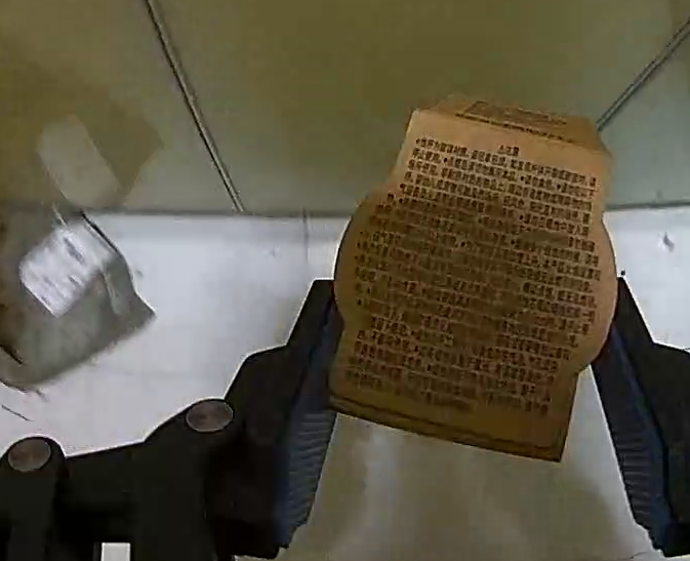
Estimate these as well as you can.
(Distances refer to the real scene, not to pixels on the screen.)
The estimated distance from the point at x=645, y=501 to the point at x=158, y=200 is 74 centimeters.
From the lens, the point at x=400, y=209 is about 11 centimeters away.
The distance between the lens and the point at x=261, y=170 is 66 centimeters.
